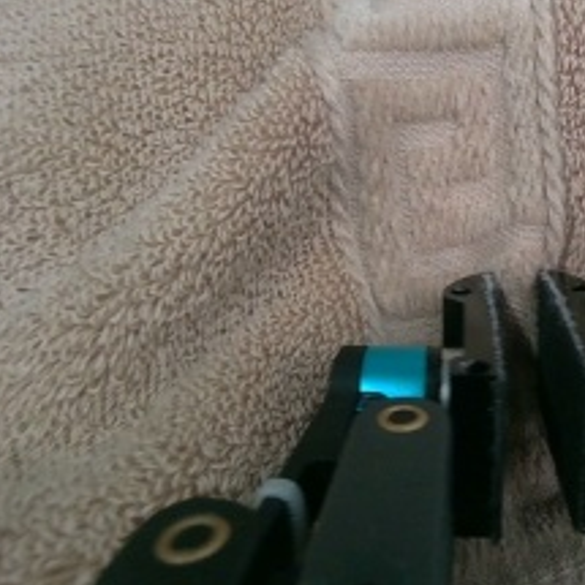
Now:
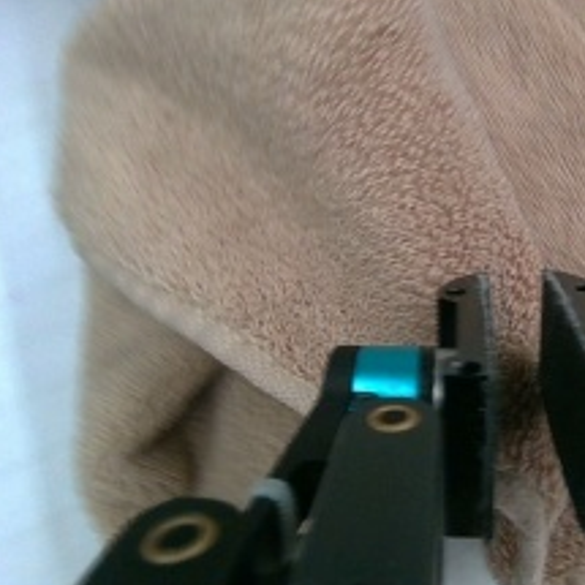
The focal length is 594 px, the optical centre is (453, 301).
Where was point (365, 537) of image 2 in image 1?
on the gripper
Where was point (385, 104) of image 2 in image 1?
out of view
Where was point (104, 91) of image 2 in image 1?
out of view
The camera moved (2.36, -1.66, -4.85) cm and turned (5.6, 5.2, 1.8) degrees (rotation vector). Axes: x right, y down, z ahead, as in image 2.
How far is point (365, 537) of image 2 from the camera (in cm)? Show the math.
In image 1: it moves with the camera, so can't triangulate
Depth by eye: about 5.2 cm
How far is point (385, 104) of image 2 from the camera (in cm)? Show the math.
In image 1: out of view, so can't triangulate
Depth by eye: about 14.0 cm
